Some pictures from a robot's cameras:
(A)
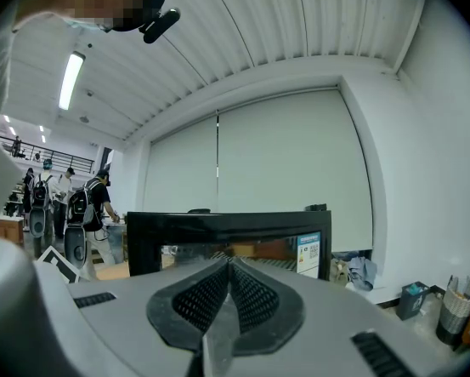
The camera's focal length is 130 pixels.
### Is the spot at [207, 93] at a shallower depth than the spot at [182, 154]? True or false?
true

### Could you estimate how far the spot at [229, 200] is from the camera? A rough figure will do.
Roughly 5 ft.

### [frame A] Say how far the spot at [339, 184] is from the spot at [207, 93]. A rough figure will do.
Best guess: 7 ft.

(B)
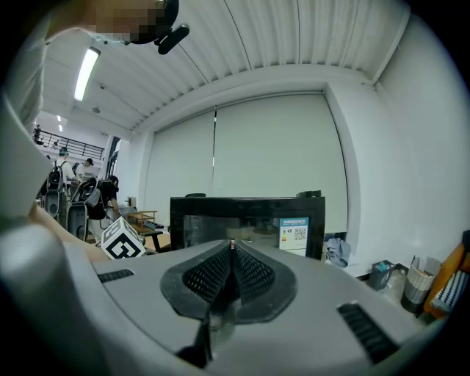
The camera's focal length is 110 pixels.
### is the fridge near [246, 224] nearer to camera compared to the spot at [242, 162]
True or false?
true

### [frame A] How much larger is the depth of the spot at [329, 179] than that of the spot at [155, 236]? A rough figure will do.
It's 3 ft farther away.

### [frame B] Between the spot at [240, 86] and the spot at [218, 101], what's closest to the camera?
The spot at [240, 86], it seems.

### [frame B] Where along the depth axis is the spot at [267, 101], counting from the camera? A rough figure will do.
I'd say 5 ft.

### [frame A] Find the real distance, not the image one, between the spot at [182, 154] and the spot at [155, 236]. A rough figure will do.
Somewhere around 7 ft.

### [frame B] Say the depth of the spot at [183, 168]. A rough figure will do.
The spot at [183, 168] sits about 6 ft away.

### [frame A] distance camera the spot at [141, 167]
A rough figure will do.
Around 8 ft.

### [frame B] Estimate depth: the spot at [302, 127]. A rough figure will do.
Around 4 ft.

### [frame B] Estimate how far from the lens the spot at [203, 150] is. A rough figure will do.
That's 5 ft.

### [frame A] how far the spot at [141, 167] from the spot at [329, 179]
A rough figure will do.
Close to 10 ft.

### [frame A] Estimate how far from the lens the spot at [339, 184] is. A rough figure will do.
Its depth is about 4 ft.

